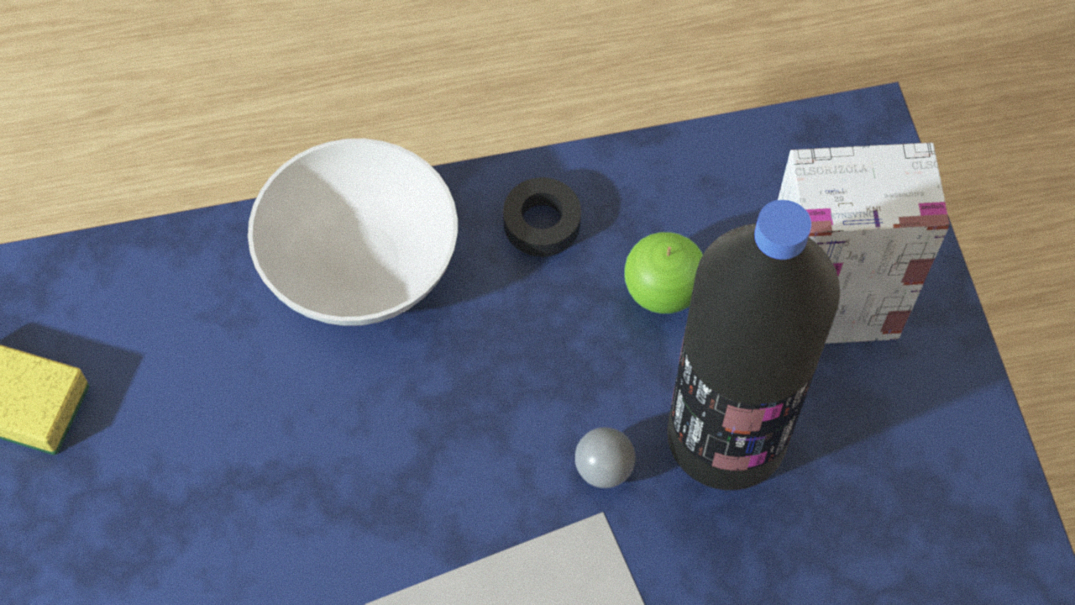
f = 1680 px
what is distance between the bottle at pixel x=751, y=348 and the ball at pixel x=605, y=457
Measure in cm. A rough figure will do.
21
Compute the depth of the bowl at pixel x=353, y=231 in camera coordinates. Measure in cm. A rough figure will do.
130
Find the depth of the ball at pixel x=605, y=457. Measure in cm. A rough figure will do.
117
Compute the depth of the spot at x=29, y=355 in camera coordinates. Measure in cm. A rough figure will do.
122
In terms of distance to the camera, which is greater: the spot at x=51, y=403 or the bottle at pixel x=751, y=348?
spot at x=51, y=403
